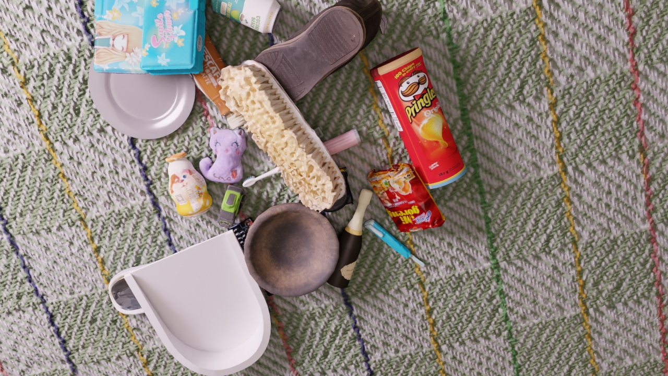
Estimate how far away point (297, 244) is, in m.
0.801
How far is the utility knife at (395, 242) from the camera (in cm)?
87.6
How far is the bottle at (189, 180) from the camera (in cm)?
82.5
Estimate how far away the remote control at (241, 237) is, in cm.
88.2
